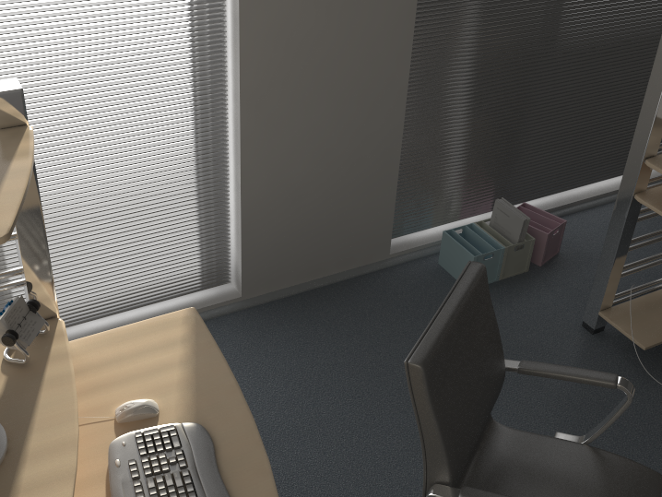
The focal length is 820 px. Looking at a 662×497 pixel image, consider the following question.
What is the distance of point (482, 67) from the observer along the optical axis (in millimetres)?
3816

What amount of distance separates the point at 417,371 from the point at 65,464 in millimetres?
828

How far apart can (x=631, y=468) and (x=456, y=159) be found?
200cm

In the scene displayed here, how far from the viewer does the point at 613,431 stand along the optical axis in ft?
10.6

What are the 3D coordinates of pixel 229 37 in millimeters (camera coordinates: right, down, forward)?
(-393, -816, 3119)

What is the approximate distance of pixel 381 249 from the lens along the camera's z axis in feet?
13.2

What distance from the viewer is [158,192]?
329 cm

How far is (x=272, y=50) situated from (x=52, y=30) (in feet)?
2.71

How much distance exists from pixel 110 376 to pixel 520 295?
88.2 inches

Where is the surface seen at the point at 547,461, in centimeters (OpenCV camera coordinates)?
(62, 61, 240)

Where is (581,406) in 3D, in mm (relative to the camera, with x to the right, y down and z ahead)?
(1000, 629, 3338)

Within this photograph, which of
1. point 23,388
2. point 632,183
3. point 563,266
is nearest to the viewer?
point 23,388

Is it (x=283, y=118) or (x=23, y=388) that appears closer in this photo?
(x=23, y=388)

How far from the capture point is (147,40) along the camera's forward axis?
116 inches

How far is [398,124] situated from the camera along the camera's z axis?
365 cm

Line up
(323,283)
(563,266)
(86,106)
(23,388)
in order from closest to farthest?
(23,388), (86,106), (323,283), (563,266)

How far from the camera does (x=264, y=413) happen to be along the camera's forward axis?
10.5ft

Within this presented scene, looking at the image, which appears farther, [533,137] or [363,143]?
[533,137]

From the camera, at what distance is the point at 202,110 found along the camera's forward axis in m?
3.20

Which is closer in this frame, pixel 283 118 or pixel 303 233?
pixel 283 118

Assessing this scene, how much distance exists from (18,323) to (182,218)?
1.38 m

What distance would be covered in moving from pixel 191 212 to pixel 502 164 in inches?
67.1

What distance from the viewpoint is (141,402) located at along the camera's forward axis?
216 cm
